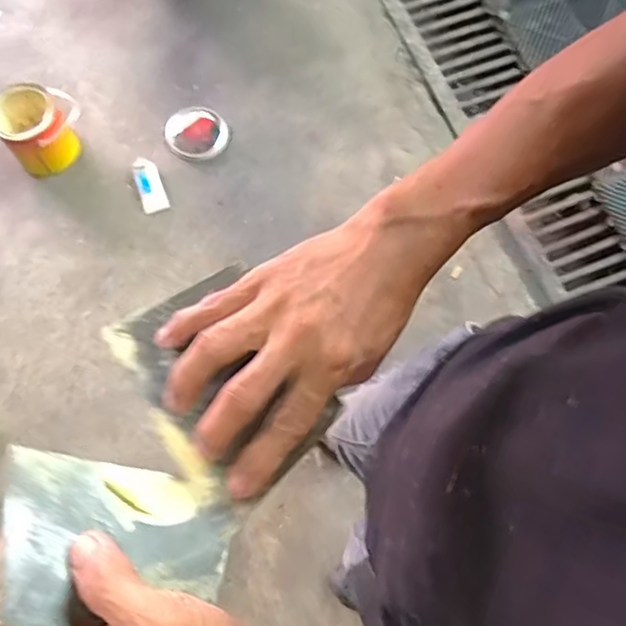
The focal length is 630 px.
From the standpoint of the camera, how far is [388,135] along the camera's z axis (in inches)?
62.34

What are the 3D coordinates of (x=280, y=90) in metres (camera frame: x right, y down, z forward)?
(-0.086, -0.586, 1.666)

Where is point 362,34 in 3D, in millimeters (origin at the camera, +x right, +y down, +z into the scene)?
(135, -768, 1740)

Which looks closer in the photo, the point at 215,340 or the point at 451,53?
the point at 215,340

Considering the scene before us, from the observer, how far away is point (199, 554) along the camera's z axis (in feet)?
1.11

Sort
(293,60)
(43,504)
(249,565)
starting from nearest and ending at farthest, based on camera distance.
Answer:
1. (43,504)
2. (249,565)
3. (293,60)

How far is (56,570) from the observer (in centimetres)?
30.5

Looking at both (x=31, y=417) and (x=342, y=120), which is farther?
(x=342, y=120)

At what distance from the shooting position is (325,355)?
0.34 metres

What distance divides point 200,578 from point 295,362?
0.406 feet

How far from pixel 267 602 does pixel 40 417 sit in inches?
25.38

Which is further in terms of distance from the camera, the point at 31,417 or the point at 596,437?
the point at 31,417

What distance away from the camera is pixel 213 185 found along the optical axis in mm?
1547

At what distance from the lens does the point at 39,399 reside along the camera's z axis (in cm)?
142.3

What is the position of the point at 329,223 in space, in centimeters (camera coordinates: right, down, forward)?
(3.9, -21.4, 151.6)

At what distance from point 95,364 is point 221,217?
0.45m

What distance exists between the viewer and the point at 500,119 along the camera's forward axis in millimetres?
372

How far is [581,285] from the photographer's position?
156.1cm

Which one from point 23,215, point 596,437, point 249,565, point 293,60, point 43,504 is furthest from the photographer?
point 293,60

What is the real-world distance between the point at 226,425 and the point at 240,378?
26 millimetres

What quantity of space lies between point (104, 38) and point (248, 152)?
55.1cm

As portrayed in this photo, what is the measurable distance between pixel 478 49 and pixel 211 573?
1.75m

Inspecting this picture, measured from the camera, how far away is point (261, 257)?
147.0 centimetres
